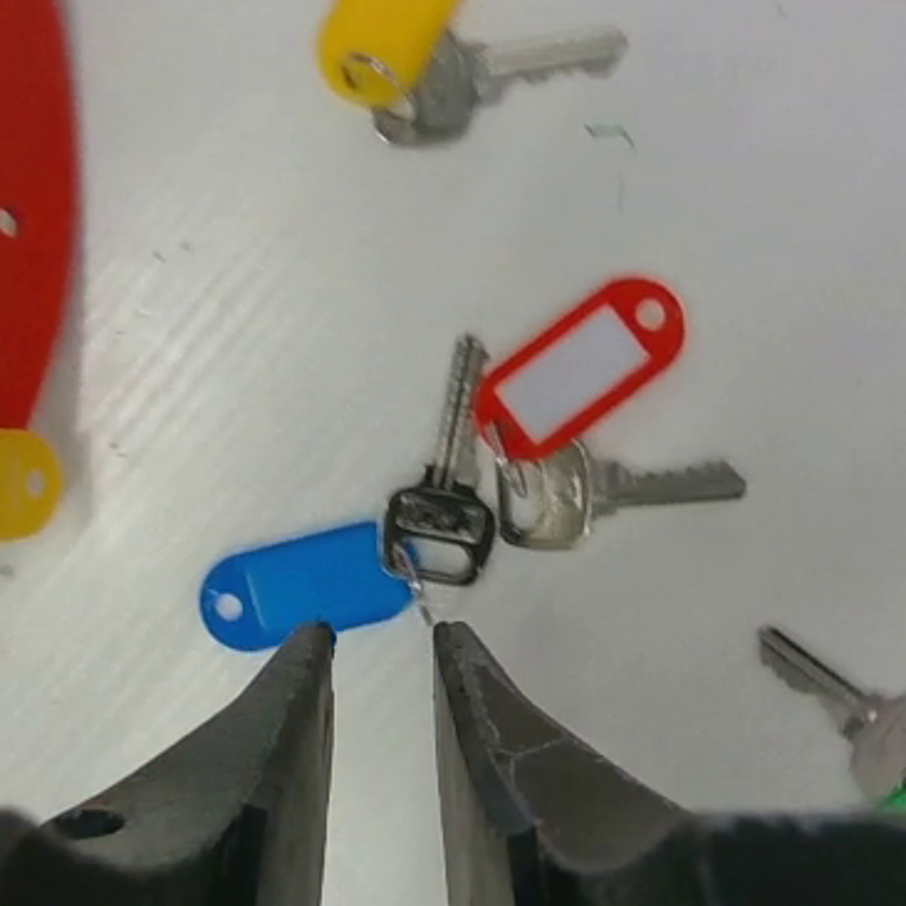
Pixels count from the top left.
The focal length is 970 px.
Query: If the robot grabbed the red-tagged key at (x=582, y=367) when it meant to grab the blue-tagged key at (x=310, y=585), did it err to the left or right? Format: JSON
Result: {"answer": "right"}
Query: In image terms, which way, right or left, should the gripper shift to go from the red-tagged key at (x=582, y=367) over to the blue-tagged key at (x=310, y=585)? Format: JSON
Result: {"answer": "left"}
